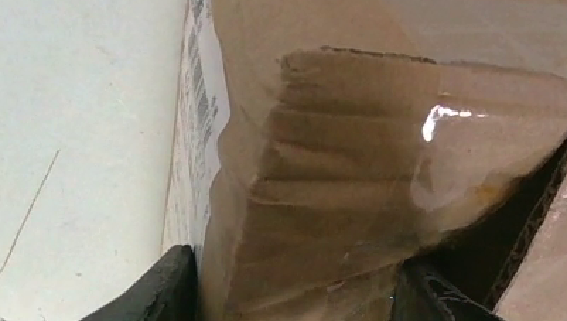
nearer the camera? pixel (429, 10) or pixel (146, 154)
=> pixel (429, 10)
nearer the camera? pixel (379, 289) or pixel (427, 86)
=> pixel (427, 86)
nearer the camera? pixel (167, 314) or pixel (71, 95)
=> pixel (167, 314)
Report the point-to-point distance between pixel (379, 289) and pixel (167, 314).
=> 40 mm
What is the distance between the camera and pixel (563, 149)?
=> 102 mm
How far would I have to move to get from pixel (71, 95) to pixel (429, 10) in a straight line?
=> 126 mm
